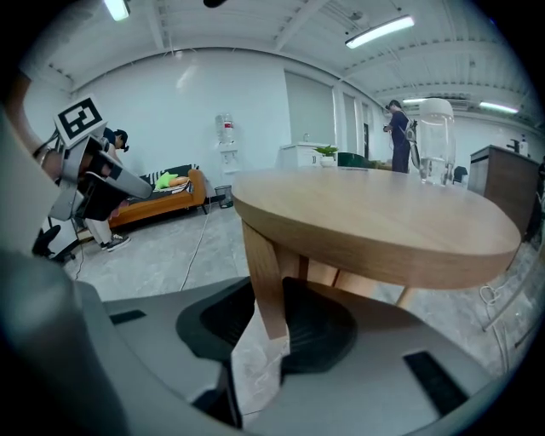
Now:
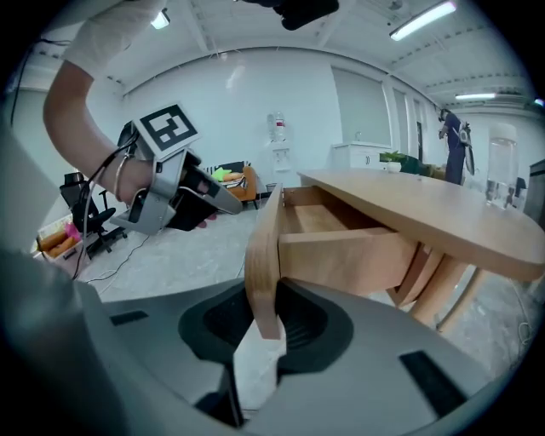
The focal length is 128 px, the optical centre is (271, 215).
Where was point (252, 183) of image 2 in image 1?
[199, 187]
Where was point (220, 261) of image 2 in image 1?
[166, 272]
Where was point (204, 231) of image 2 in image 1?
[149, 243]
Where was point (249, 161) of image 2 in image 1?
[198, 164]
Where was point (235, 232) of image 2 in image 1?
[182, 240]
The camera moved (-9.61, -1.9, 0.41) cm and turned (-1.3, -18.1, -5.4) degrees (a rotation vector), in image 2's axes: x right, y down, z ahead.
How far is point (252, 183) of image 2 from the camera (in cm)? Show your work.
Same point in image 1: (199, 187)
Lens distortion: too large to triangulate
Estimated depth ≈ 141.2 cm
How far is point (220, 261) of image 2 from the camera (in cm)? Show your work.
Same point in image 1: (166, 272)
Lens distortion: too large to triangulate
Estimated depth ≈ 70.3 cm
